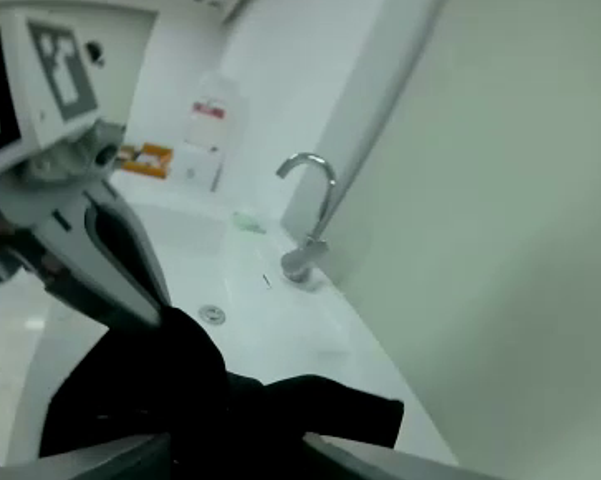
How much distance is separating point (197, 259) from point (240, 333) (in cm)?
28.5

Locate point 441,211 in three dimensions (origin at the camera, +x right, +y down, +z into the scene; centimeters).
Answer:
(30.8, -7.3, 55.3)

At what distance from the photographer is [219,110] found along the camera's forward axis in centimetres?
142.7

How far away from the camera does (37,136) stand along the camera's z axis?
60 mm

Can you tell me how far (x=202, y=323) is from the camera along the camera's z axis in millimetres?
492

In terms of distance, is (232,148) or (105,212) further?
(232,148)

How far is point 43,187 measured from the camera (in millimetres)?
81

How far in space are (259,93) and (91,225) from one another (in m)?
1.387

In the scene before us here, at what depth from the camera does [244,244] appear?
67.0 cm

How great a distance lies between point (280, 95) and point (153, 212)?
2.424 feet

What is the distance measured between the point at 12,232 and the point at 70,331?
0.605 ft

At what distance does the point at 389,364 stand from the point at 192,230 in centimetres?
60.9

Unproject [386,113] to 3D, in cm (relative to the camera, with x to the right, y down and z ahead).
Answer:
(26.0, -37.7, 75.0)

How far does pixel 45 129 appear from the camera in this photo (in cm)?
6.4

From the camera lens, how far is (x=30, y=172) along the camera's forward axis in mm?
72

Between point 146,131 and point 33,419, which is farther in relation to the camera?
point 146,131

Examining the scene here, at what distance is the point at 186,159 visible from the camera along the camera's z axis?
144.8 centimetres

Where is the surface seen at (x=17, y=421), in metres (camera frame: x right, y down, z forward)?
(-0.217, 0.128, 0.079)

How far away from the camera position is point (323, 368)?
1.243 feet

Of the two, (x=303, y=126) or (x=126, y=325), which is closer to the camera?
(x=126, y=325)

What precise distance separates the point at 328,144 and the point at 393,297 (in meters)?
0.450

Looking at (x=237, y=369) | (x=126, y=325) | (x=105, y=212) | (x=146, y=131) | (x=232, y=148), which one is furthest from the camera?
(x=146, y=131)

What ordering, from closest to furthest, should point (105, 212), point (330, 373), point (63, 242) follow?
1. point (63, 242)
2. point (105, 212)
3. point (330, 373)
